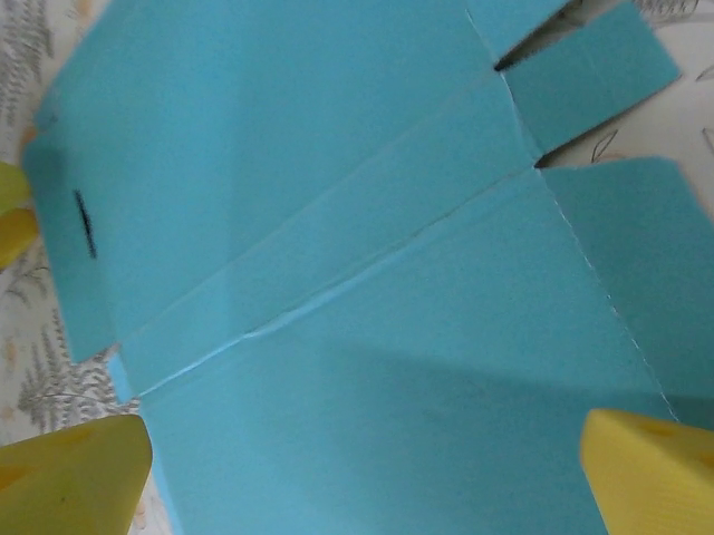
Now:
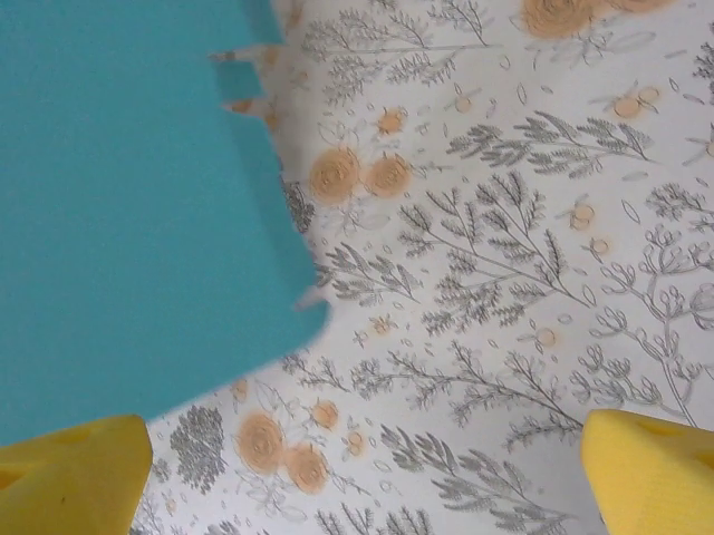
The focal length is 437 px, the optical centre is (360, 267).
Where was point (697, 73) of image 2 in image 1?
out of view
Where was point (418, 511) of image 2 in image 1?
out of view
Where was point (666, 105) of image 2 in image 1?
out of view
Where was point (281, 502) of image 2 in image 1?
out of view
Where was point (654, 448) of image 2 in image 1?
on the gripper
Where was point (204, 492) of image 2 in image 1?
out of view
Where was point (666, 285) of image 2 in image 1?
out of view
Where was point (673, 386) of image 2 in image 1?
out of view
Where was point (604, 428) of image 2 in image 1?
on the gripper
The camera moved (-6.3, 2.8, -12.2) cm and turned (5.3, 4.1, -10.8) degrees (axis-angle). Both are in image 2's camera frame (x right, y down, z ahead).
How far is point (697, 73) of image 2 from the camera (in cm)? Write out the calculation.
In image 1: out of view, so can't triangulate
Depth ≈ 21.7 cm
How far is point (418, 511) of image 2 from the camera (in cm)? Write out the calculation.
In image 1: out of view, so can't triangulate
Depth ≈ 24.9 cm
